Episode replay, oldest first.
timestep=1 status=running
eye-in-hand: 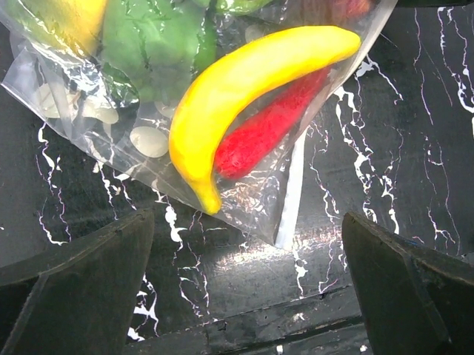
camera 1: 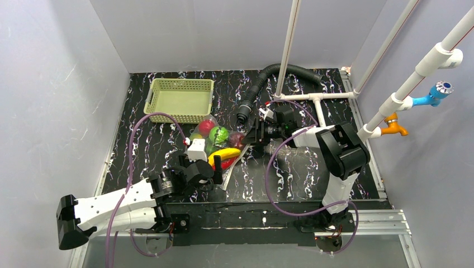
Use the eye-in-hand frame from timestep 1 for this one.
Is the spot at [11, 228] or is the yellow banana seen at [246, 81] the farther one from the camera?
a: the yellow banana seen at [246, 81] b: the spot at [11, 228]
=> b
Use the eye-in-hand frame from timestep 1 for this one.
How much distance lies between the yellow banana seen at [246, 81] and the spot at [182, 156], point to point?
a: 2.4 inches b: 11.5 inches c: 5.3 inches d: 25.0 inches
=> a
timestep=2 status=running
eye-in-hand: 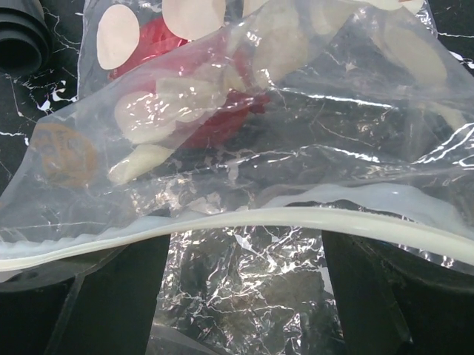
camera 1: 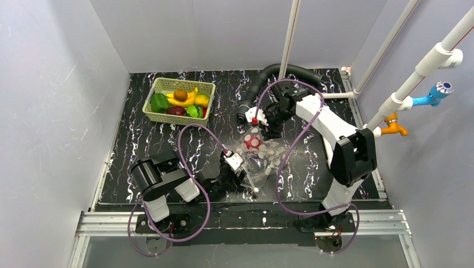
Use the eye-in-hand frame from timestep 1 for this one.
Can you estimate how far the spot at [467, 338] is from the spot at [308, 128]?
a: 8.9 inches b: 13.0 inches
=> a
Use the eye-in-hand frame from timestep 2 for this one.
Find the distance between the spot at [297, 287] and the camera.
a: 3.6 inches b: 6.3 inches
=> b
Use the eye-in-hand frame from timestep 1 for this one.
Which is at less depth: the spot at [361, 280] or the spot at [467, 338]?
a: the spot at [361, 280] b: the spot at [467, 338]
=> b
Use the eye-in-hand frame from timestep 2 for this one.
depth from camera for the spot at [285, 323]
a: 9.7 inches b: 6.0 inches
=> b
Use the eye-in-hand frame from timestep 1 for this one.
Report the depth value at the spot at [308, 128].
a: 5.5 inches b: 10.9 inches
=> b
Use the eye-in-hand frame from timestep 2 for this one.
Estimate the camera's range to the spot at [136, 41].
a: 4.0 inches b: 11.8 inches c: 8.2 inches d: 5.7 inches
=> d
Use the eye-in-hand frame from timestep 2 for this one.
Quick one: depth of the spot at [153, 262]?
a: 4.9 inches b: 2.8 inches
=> a
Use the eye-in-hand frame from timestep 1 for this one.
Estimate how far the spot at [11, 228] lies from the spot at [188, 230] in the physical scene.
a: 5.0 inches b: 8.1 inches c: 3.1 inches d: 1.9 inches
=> a
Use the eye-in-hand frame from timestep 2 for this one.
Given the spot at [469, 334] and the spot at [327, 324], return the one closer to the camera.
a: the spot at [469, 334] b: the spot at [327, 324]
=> a
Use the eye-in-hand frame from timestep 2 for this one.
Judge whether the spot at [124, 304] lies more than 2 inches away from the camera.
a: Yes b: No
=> a
